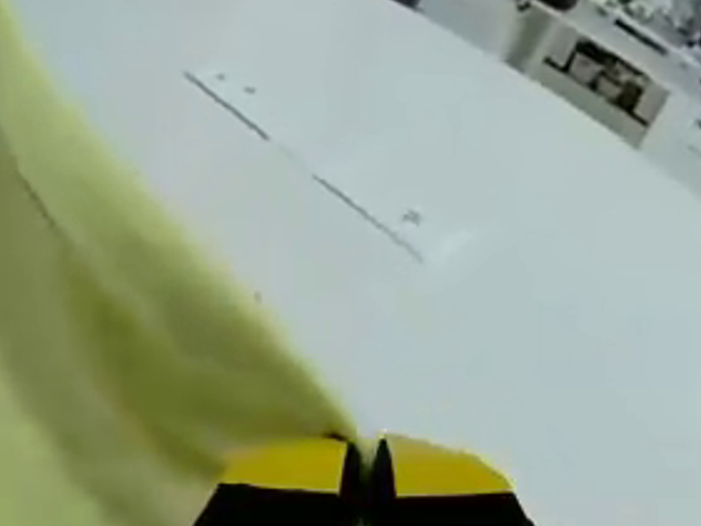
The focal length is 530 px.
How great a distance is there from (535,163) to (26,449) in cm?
56.0

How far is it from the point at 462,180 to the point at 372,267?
17.8 centimetres

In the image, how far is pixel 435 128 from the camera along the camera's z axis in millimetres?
552

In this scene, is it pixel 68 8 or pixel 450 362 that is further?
pixel 68 8

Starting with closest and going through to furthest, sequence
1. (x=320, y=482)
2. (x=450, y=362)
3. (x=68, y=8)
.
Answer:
(x=320, y=482) < (x=450, y=362) < (x=68, y=8)

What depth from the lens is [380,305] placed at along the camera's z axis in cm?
32.9

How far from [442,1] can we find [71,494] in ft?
7.341

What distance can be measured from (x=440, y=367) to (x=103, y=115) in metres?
0.306

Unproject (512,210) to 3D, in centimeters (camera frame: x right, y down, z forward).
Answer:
(15.1, -4.6, 47.5)

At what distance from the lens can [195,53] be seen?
491 millimetres

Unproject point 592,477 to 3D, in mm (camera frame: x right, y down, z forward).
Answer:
(143, 134, 277)

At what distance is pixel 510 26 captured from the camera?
76.19 inches

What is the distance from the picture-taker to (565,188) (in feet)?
1.830

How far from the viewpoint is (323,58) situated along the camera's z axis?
0.591 meters

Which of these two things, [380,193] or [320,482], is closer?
[320,482]

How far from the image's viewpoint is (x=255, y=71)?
1.668 ft

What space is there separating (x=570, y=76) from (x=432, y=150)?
13.268 ft

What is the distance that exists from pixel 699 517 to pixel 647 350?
0.156 m

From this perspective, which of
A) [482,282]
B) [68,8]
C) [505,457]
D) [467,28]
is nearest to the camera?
[505,457]

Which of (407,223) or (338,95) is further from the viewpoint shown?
(338,95)

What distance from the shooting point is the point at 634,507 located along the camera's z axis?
0.266 metres

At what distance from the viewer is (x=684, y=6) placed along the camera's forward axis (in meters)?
4.181

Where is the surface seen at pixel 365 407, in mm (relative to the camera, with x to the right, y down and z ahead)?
(8, 76, 269)
